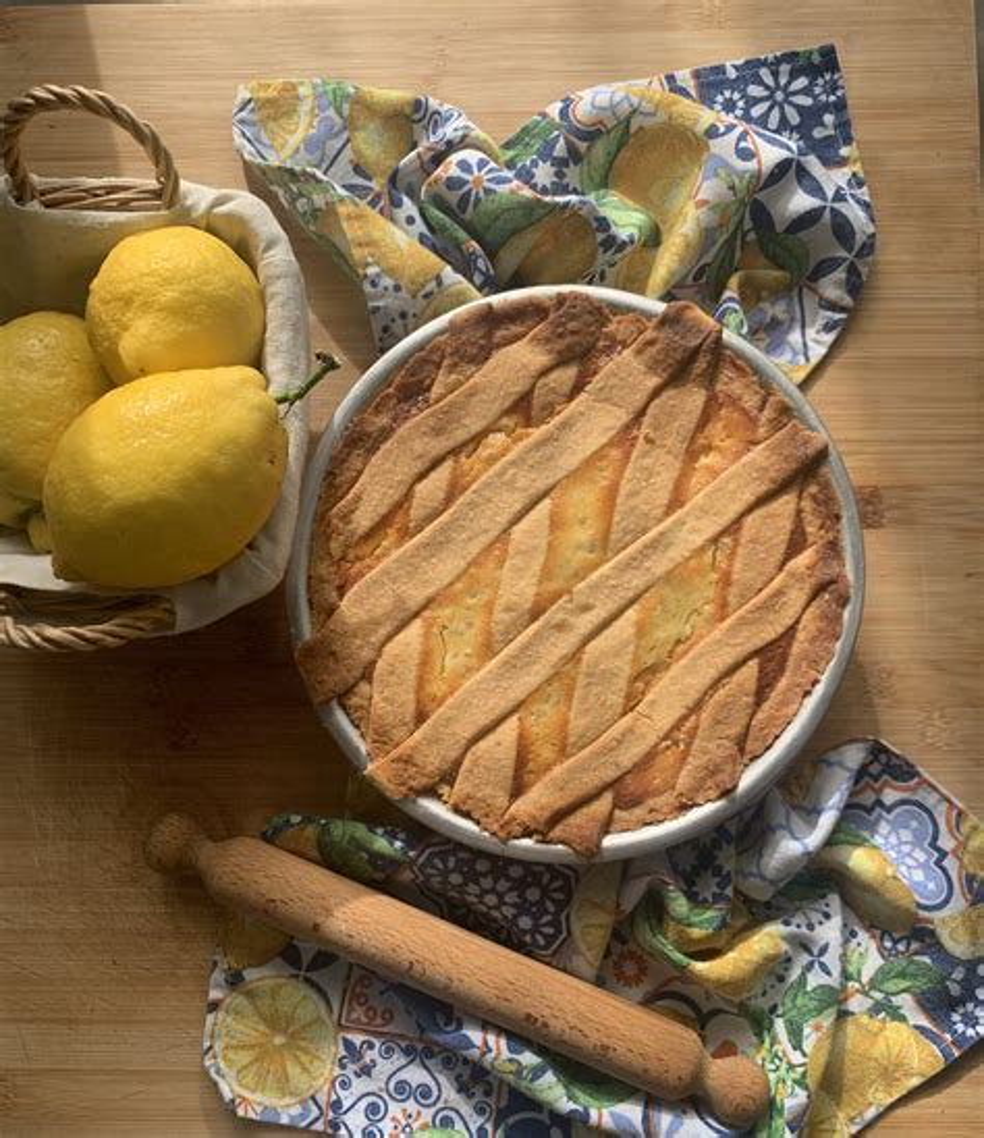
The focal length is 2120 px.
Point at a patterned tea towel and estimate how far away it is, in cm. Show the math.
Pixel: (588, 196)
Edge pixels: (246, 158), (868, 208)
Size in pixels = √((868 − 246)² + (208 − 158)²) = 624 px
Actual size ≈ 29.0 cm
Distance = focal length × actual size / size in pixels = 2120 × 29.0 / 624 = 98.5 cm
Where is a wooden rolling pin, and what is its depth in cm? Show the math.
Pixel: (463, 968)
Edge pixels: (152, 831), (767, 1105)
Size in pixels = √((767 − 152)² + (1105 − 831)²) = 673 px
Actual size ≈ 28.7 cm
Distance = focal length × actual size / size in pixels = 2120 × 28.7 / 673 = 90.4 cm
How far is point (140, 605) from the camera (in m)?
0.872
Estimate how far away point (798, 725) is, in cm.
90.6
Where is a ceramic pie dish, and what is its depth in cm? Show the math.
Pixel: (576, 574)
Edge pixels: (410, 810), (738, 341)
Size in pixels = √((738 − 410)² + (810 − 341)²) = 572 px
Actual size ≈ 24.9 cm
Distance = focal length × actual size / size in pixels = 2120 × 24.9 / 572 = 92.3 cm
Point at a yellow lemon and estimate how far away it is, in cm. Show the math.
Pixel: (165, 478)
Edge pixels: (55, 557), (272, 401)
Size in pixels = √((272 − 55)² + (557 − 401)²) = 267 px
Actual size ≈ 10.6 cm
Distance = focal length × actual size / size in pixels = 2120 × 10.6 / 267 = 84.2 cm
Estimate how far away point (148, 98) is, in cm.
100.9
